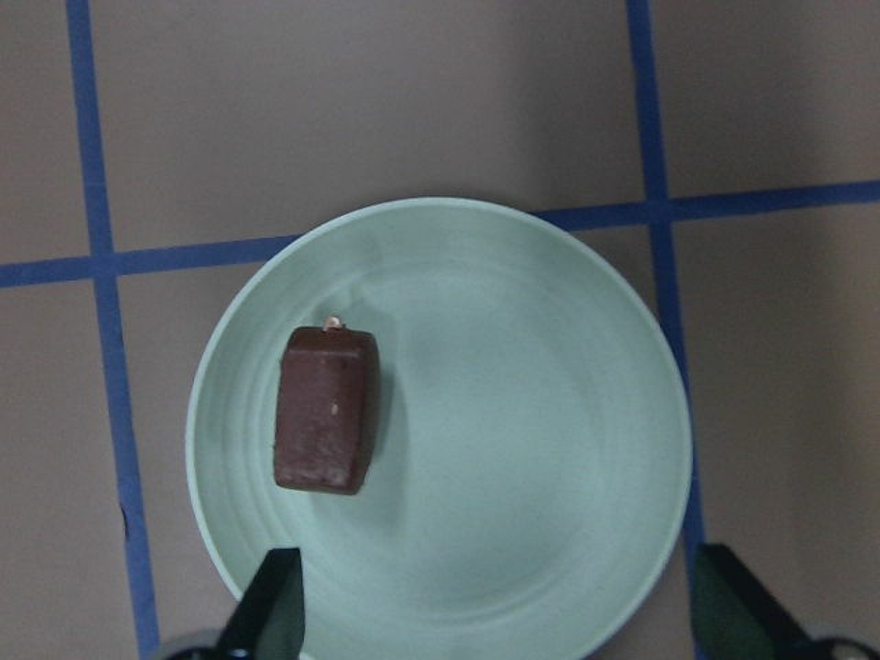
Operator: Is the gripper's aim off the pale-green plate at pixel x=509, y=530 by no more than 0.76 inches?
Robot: No.
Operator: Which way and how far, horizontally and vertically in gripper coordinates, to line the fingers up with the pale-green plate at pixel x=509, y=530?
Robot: 0.6 inches right and 1.5 inches down.
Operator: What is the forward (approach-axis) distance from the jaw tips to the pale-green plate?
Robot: 4.3 inches.
